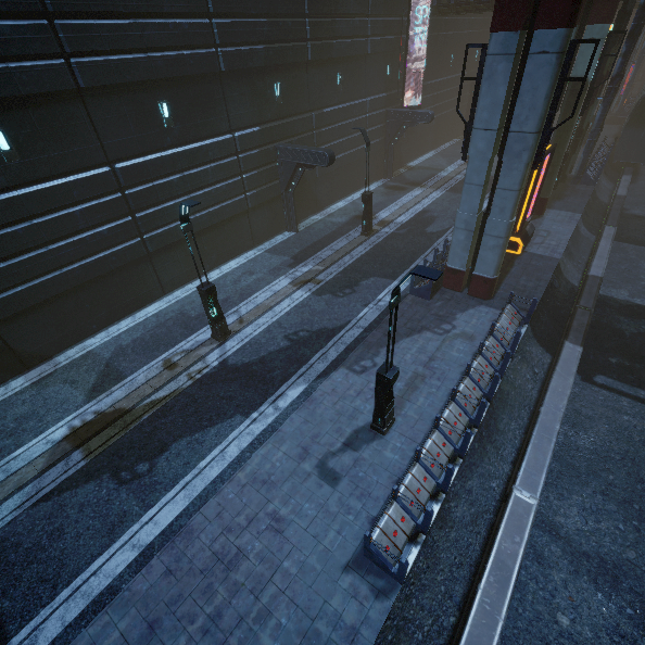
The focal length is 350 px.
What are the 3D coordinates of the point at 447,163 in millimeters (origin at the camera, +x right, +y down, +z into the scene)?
(11447, -14440, 31739)

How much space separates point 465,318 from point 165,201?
45.7 feet

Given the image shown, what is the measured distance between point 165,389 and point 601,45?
2472 centimetres

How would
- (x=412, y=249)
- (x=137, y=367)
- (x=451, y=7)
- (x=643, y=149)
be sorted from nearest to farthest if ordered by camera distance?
(x=137, y=367) → (x=412, y=249) → (x=451, y=7) → (x=643, y=149)

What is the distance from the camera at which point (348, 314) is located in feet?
49.6

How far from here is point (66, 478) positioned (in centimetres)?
996

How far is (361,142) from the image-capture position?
994 inches

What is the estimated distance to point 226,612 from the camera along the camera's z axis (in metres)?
7.28

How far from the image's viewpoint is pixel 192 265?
58.5ft

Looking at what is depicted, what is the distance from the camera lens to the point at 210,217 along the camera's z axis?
57.2 ft

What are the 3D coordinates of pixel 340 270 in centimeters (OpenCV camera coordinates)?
(95, -265, 1803)

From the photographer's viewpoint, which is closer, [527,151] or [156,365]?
[527,151]

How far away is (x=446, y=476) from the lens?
836 centimetres

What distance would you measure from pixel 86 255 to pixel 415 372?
13237mm

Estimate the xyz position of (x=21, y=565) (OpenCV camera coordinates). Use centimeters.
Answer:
(-716, 578, 829)

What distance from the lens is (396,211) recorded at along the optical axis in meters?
23.7

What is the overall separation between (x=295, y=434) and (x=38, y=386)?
9917 mm

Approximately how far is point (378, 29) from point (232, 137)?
542 inches

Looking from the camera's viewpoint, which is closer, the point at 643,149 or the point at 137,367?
the point at 137,367

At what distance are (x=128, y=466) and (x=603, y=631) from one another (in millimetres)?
12443

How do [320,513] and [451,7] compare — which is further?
[451,7]

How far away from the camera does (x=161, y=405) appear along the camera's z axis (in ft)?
38.7

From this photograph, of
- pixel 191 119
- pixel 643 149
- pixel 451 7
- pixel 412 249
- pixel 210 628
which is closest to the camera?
pixel 210 628
